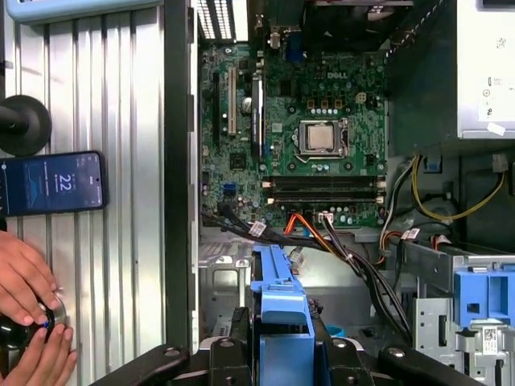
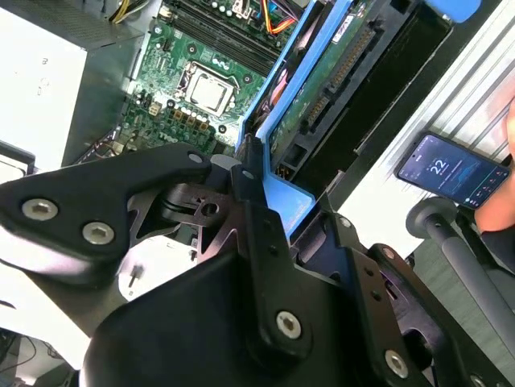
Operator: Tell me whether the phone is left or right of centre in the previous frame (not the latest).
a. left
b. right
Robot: a
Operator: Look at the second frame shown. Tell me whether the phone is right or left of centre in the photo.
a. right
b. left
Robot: a
